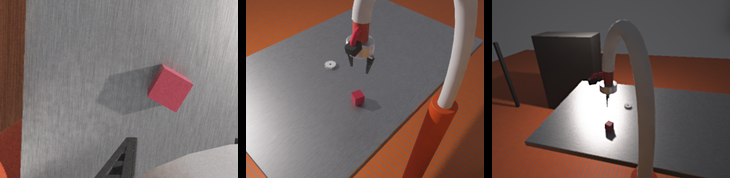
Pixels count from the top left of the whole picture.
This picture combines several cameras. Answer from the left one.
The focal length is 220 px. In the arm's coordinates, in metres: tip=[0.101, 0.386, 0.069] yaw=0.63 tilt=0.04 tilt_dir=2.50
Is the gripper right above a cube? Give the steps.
Cube: pixel (169, 88)
Spot straight below the gripper: (168, 90)
Error right in the image: about 0.000 m
Error up in the image: about 0.002 m
Image right, in the arm's axes = (cos(yaw), sin(yaw)) = (cos(0.63), sin(0.63)) = (0.808, 0.589)
Image up, in the arm's axes = (-sin(yaw), cos(yaw)) = (-0.589, 0.808)
Move = error right * image right + error up * image up = 0.000 * (0.808, 0.589) + 0.002 * (-0.589, 0.808) = (-0.001, 0.002) m
Goal = tip + move = (0.101, 0.386) + (-0.001, 0.002) = (0.100, 0.388) m
Length of the move = sqrt((-0.001)^2 + 0.002^2) = 0.002 m
Lined up (within 0.02 m)? 0.002 < 0.02, so yes
